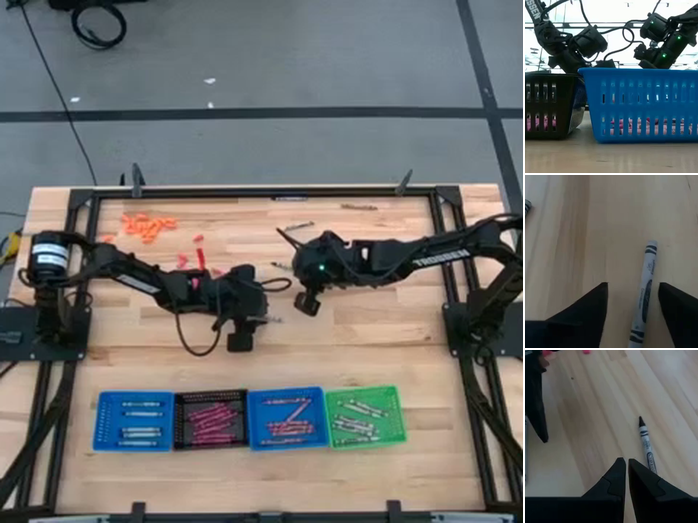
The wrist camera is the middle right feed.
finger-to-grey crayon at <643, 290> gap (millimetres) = 7
